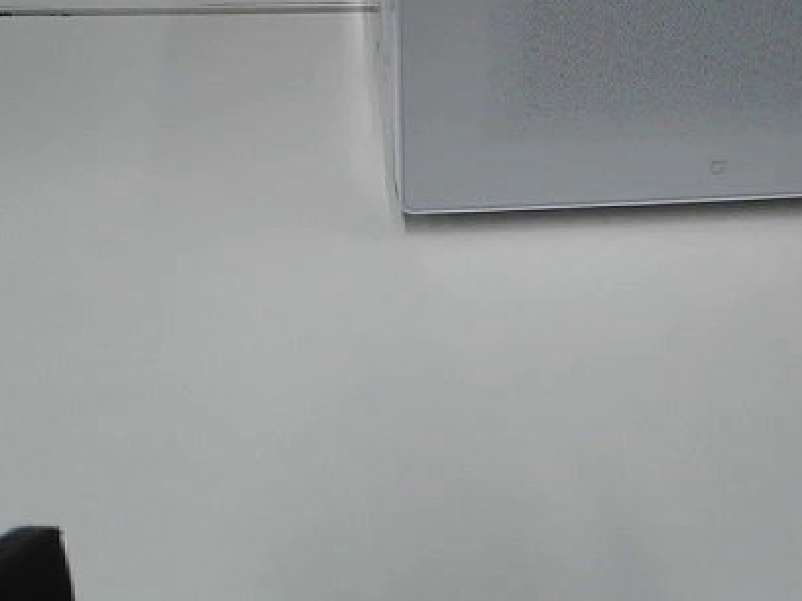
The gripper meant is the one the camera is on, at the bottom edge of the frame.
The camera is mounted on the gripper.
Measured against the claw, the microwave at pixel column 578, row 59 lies right.
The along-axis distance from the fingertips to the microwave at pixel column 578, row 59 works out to 0.35m.
